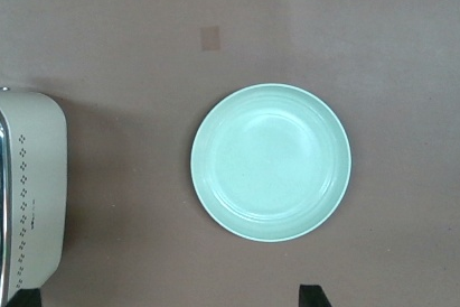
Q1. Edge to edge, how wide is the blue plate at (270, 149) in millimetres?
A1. around 199 millimetres

